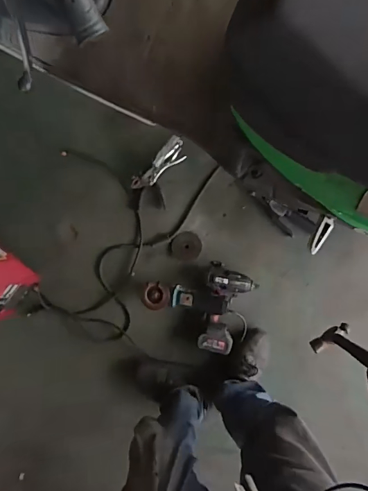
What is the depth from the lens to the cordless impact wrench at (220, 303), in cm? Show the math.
Opposite edges: (234, 270), (213, 353)
Real size across the view: about 27.4 cm
Size in pixels = sqrt((234 - 213)^2 + (353 - 270)^2) = 86 px
Focal length: about 400 px
Distance = focal length * real size / size in pixels = 400 * 27.4 / 86 = 127.4 cm
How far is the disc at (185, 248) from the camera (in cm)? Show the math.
Opposite edges: (168, 246), (202, 246)
Real size across the view: about 11.3 cm
Size in pixels = 202 - 168 = 34 px
Distance = focal length * real size / size in pixels = 400 * 11.3 / 34 = 132.9 cm
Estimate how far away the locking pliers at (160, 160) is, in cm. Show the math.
Opposite edges: (180, 138), (133, 189)
Real size across the view: about 22.0 cm
Size in pixels = sqrt((180 - 133)^2 + (189 - 138)^2) = 69 px
Distance = focal length * real size / size in pixels = 400 * 22.0 / 69 = 127.5 cm
